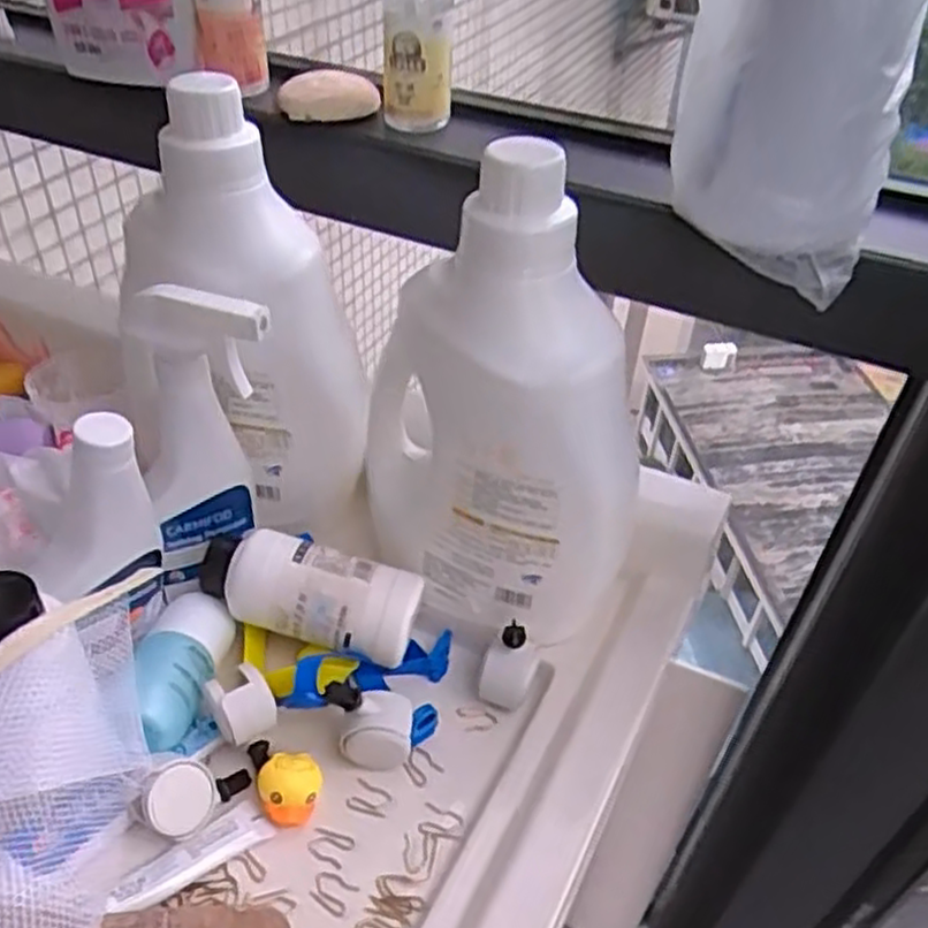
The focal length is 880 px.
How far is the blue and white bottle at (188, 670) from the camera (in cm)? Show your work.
Edge pixels: (213, 598), (149, 751)
Physical size ≈ 9.8 cm
Size in the image = √((213 − 149)² + (751 − 598)²) = 166 px
Distance from the camera = focal length × physical size ÷ size in the image = 880 × 9.8 ÷ 166 = 52.0 cm
